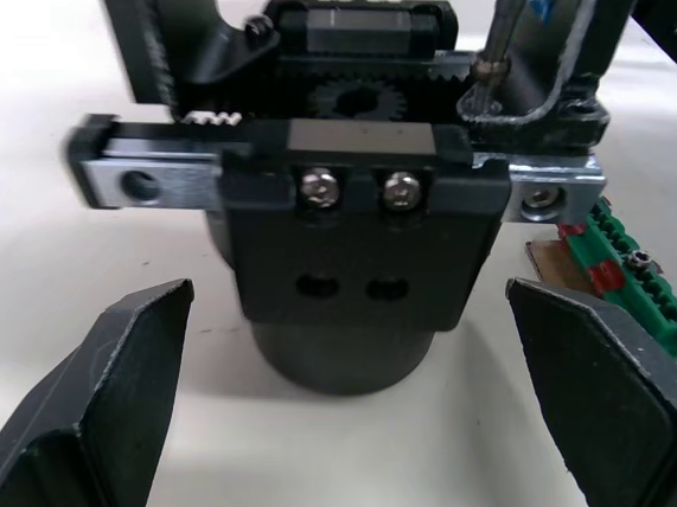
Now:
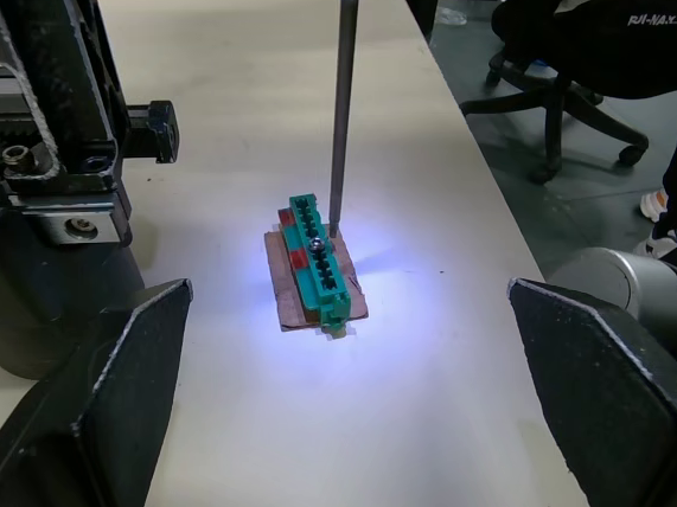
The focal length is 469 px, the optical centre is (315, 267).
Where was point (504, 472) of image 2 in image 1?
out of view
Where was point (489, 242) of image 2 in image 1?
out of view
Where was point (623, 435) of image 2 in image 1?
on the gripper
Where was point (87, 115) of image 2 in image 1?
[602, 34]
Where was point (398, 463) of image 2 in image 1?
out of view
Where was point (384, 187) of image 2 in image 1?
[659, 198]
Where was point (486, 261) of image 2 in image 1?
out of view
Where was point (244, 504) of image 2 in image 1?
out of view
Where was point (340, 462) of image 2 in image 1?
out of view
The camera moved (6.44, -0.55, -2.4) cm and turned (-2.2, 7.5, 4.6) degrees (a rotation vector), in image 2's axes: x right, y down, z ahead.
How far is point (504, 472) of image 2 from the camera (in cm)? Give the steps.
In image 1: out of view, so can't triangulate
Estimated depth ≈ 12.1 cm
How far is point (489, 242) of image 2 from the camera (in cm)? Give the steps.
In image 1: out of view, so can't triangulate
Estimated depth ≈ 17.4 cm
